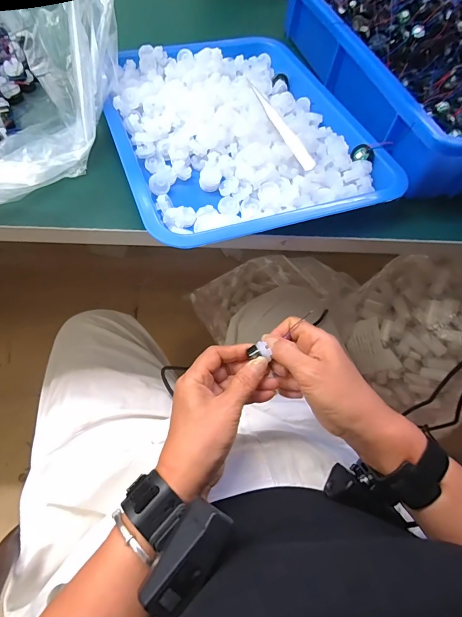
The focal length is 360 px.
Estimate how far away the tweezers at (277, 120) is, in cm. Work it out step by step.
Edge pixels: (248, 80), (311, 170)
Physical size across the view: about 11.2 cm
Size in the image = sqrt((311 - 248)^2 + (170 - 80)^2) = 110 px
Depth = focal length * physical size / size in the image = 360 * 11.2 / 110 = 36.7 cm
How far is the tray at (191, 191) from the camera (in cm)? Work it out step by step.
Edge pixels: (144, 227), (401, 166)
Physical size across the view: about 29.2 cm
Size in the image = sqrt((401 - 144)^2 + (227 - 166)^2) = 264 px
Depth = focal length * physical size / size in the image = 360 * 29.2 / 264 = 39.8 cm
